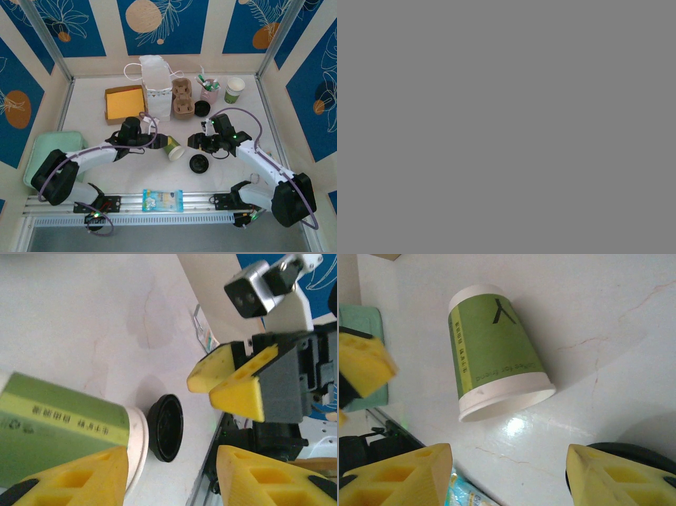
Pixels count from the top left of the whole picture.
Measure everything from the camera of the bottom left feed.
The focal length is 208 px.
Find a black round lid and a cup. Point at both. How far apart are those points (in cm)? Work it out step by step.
Black round lid: at (165, 427), depth: about 29.1 cm
Cup: at (63, 422), depth: about 12.6 cm
Gap across the image: about 7.3 cm
Depth gap = 29.1 - 12.6 = 16.5 cm
Total distance = sqrt(gap across the image^2 + depth gap^2) = sqrt(7.3^2 + 16.5^2) = 18.0 cm
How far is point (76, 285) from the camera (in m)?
0.253
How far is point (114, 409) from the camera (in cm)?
15.7
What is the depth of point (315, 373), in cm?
15.6
